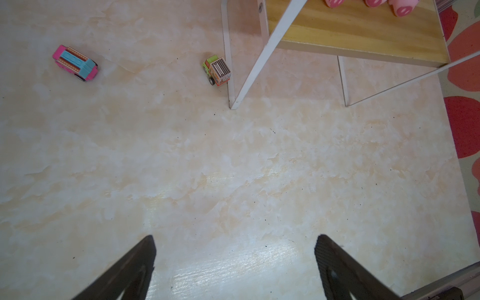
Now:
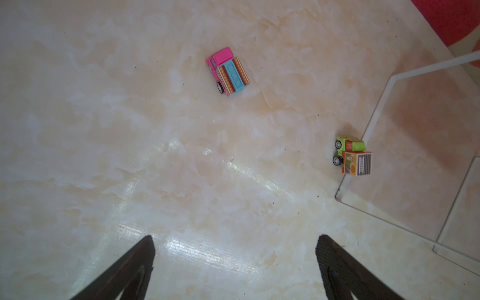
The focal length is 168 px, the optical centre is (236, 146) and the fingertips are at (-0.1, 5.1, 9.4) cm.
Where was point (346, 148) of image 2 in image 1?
[208, 67]
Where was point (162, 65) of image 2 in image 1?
[24, 85]
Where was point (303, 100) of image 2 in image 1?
[158, 54]
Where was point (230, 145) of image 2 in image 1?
[114, 113]
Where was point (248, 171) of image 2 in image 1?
[142, 124]
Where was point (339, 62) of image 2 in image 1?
[171, 16]
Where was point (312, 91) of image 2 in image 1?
[161, 45]
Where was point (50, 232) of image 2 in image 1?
out of view
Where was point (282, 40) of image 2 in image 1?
[115, 24]
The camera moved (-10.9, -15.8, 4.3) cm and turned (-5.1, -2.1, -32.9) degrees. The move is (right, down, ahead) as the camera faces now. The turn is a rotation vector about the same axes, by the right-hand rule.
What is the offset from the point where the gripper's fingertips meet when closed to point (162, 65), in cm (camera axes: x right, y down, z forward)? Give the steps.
In image 1: (24, 85)
Lens distortion: small
With the camera's turn undone = (24, 85) rotated by (5.1, 2.1, 32.9) degrees = (97, -38)
Disparity in y = -38 − 65 = -103 px
Pixels from centre = -38 − 146 = -184 px
Depth = (focal length × move down − pixels from centre × move ahead) ÷ disparity = (168 × (-15.8) − (-184) × 4.3) ÷ (-103) = (-2654.4 − (-791.2)) ÷ (-103) = -1863.2 ÷ (-103) = 18.1 cm
Right of the camera ≈ -8.0 cm
Down from the camera ≈ -8.2 cm
From the fingertips = (right, down, depth) − fingertips = (-8.0, -8.2, 18.1) − (-0.1, 5.1, 9.4) = (-7.9, -13.3, 8.7) cm
Is that point where the fingertips would close? no
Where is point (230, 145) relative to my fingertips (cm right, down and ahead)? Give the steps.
In image 1: (114, 113)
Lens distortion: small
With the camera's turn undone = (114, 113) rotated by (5.1, 2.1, 32.9) degrees = (160, 38)
Disparity in y = 38 − 145 = -107 px
Pixels from centre = 38 − 146 = -108 px
Depth = (focal length × move down − pixels from centre × move ahead) ÷ disparity = (168 × (-15.8) − (-108) × 4.3) ÷ (-107) = (-2654.4 − (-464.4)) ÷ (-107) = -2190 ÷ (-107) = 20.5 cm
Right of the camera = (x − centre x) × depth ÷ focal length = (230 − 236) × 20.5 ÷ 168 = -0.7 cm
Down from the camera = (y − centre y) × depth ÷ focal length = (145 − 146) × 20.5 ÷ 168 = -0.1 cm
From the fingertips = (right, down, depth) − fingertips = (-0.7, -0.1, 20.5) − (-0.1, 5.1, 9.4) = (-0.6, -5.2, 11.1) cm
Is that point where the fingertips would close? no
